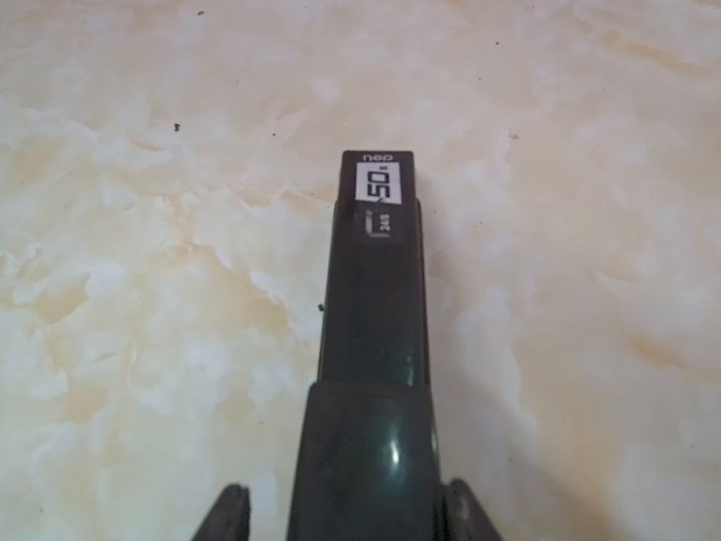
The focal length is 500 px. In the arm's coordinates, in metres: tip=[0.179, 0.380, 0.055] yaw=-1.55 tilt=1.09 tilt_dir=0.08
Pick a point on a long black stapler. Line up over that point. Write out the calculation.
Long black stapler: pixel (376, 280)
Where the gripper would land: (334, 509)
Error right in the picture: about 0.010 m
Error up in the picture: about 0.049 m
Picture right, in the arm's axes = (cos(yaw), sin(yaw)) = (cos(-1.55), sin(-1.55)) = (0.021, -1.000)
Picture up, in the arm's axes = (-sin(yaw), cos(yaw)) = (1.000, 0.021)
Move = error right * picture right + error up * picture up = 0.010 * (0.021, -1.000) + 0.049 * (1.000, 0.021) = (0.049, -0.009) m
New position = tip + move = (0.179, 0.380) + (0.049, -0.009) = (0.228, 0.371) m
Distance to move = sqrt(0.049^2 + (-0.009)^2) = 0.050 m
Lined up already (within 0.02 m)? 0.050 >= 0.02, so no
